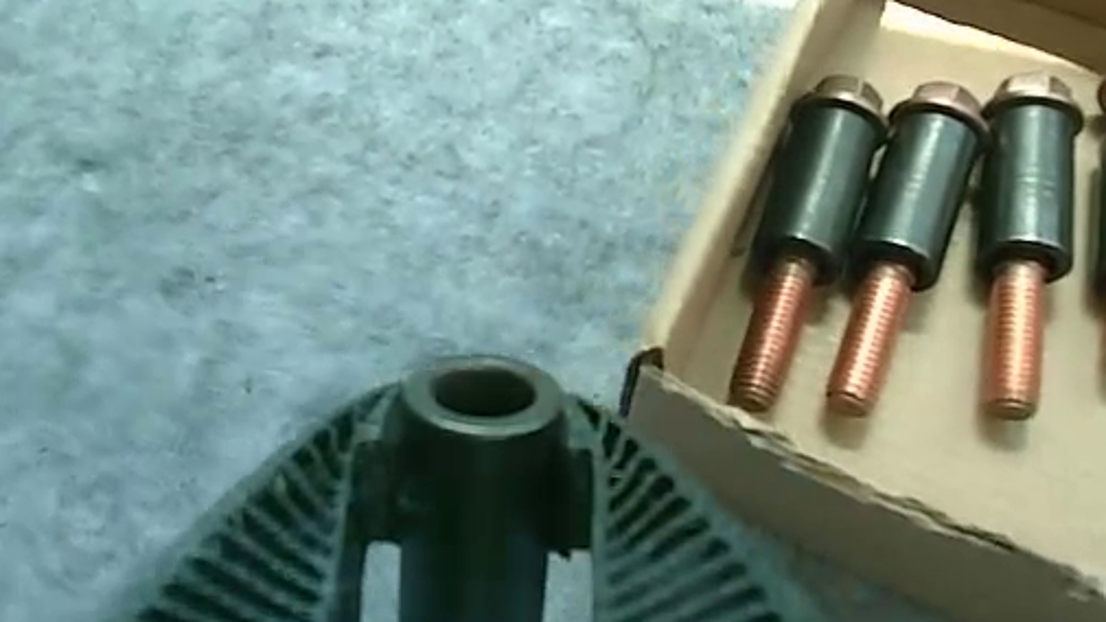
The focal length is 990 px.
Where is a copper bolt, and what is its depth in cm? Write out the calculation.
Position in the image: (888, 285)
Endpoints: (845, 414), (894, 264)
Size in the image = √((894 − 845)² + (414 − 264)²) = 158 px
True size ≈ 3.1 cm
Distance from the camera = focal length × true size ÷ size in the image = 990 × 3.1 ÷ 158 = 19.4 cm
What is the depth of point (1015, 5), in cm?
24.2
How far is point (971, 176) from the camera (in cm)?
21.5
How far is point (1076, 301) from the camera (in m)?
0.20
